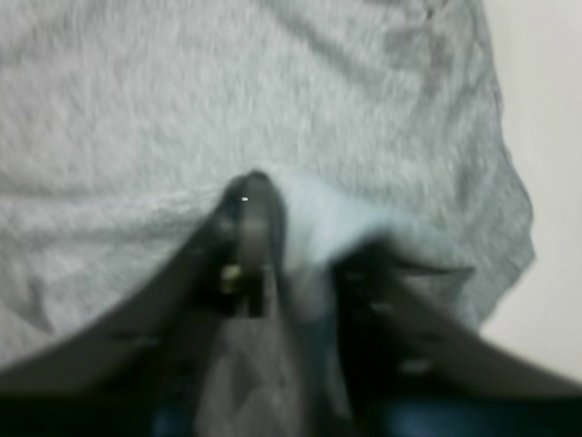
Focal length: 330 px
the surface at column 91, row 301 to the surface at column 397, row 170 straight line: 16.9 cm.
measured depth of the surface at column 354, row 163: 17.8 cm.
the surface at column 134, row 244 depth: 17.4 cm.
